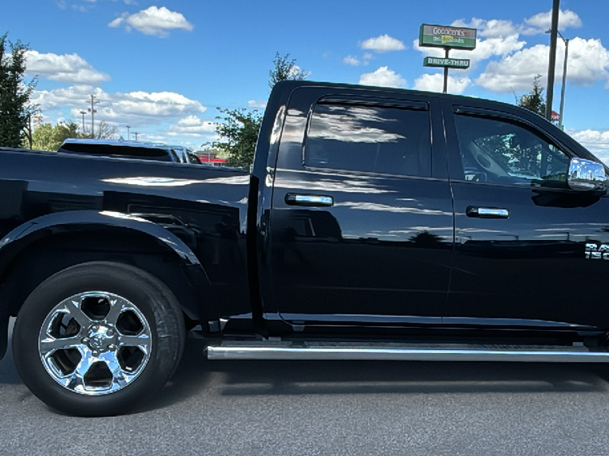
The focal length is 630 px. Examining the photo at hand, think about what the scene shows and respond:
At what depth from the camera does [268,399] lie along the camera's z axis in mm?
4044

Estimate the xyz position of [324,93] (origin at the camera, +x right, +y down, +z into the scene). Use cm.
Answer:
(14, -86, 408)

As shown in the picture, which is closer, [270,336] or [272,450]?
[272,450]

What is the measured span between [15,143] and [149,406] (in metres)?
15.1

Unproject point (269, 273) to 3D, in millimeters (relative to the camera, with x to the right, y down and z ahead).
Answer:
(-192, 264, 3766)

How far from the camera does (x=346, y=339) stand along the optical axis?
3.89m

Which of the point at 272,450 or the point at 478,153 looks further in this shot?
the point at 478,153

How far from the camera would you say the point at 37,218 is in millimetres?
3728

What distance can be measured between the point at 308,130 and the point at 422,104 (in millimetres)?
759

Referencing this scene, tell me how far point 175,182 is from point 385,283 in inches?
53.2

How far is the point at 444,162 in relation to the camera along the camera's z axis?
390 centimetres

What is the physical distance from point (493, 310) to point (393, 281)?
0.66m

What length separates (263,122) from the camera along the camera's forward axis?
13.1ft

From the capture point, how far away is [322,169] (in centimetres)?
386

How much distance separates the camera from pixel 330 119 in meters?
3.99

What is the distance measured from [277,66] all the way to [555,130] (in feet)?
58.5

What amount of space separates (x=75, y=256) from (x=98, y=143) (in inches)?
213

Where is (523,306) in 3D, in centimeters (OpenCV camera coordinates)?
(136, 49, 380)

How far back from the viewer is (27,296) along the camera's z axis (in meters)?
3.91

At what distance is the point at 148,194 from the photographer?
12.2ft
